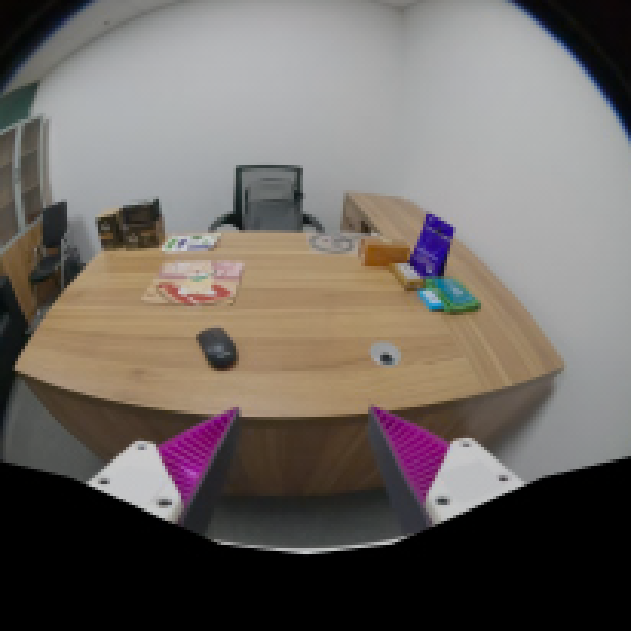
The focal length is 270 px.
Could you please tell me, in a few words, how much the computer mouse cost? Sorry, the photo can't show that.
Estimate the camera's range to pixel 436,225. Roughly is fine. Estimated at 740 mm.
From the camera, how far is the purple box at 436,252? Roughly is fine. Approximately 763 mm.
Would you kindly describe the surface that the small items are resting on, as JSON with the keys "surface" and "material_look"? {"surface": "desk", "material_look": "light brown wood grain"}
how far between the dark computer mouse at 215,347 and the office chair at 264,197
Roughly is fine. I'd say 1220 mm.
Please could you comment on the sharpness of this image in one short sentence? The image is rather soft and low in resolution, so fine details are blurry.
